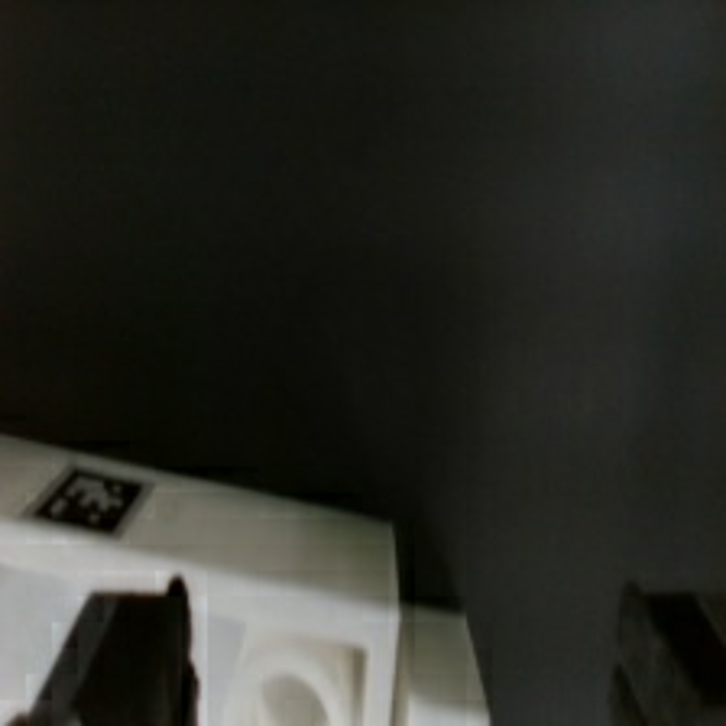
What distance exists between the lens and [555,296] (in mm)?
154

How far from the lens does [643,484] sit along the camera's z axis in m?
0.160

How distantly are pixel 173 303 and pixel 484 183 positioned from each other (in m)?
0.094

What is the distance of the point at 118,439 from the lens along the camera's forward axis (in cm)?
15.4

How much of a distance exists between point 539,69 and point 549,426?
0.196 ft

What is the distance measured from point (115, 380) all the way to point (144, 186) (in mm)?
34

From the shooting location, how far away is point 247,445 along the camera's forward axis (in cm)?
15.5

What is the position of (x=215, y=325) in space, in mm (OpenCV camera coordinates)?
(-45, -5, 152)

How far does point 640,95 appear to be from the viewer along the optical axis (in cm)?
14.9

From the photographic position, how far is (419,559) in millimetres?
160

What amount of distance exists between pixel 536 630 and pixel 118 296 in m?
0.140

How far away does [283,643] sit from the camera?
0.145 metres

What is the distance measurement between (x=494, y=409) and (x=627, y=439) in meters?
0.042

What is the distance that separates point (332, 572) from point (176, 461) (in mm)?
52

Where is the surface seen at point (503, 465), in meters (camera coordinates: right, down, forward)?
(0.042, 0.019, 0.158)

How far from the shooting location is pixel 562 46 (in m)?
0.147

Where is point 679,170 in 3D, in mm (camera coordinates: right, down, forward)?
(92, -31, 151)

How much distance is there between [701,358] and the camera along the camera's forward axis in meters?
0.157
